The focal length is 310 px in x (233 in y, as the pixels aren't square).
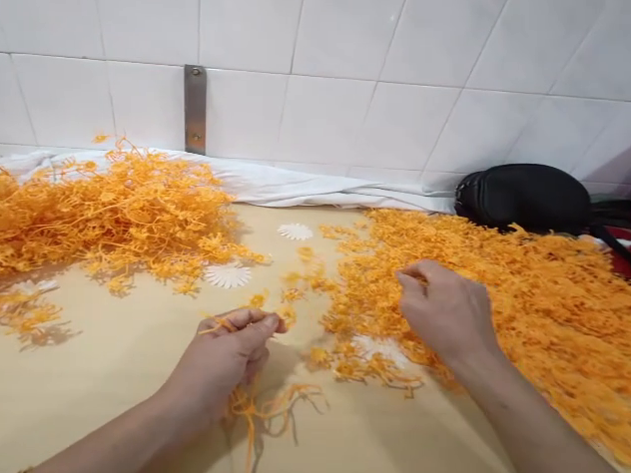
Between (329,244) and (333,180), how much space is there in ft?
0.583

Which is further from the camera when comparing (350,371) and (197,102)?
(197,102)

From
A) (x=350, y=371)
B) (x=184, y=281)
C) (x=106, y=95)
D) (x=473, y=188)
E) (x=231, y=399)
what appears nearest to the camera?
(x=231, y=399)

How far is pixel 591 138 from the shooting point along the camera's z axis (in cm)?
67.9

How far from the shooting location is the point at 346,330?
0.367 meters

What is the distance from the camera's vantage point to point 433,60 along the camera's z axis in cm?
50.0

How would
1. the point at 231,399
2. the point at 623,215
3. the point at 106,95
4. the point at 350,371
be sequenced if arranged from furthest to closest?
the point at 623,215 → the point at 106,95 → the point at 350,371 → the point at 231,399

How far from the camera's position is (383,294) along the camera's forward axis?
40.6 cm

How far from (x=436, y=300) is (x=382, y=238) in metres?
0.270

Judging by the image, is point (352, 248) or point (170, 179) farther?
point (352, 248)

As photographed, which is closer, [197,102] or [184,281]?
[184,281]

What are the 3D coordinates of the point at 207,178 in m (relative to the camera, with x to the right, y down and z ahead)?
(-0.164, -0.116, 0.444)

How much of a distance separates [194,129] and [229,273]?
351mm

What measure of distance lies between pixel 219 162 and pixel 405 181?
1.234 feet

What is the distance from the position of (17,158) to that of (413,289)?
2.096 feet

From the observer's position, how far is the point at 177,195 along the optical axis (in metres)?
0.390

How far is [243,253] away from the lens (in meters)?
0.425

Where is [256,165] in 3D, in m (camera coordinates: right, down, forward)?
(-0.111, -0.177, 0.562)

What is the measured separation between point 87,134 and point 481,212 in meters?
0.744

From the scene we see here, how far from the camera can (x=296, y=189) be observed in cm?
59.1

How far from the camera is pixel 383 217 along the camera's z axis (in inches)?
23.65

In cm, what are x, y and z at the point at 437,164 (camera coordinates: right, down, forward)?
(24.2, -19.5, 66.5)

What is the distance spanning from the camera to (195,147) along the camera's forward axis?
21.24 inches
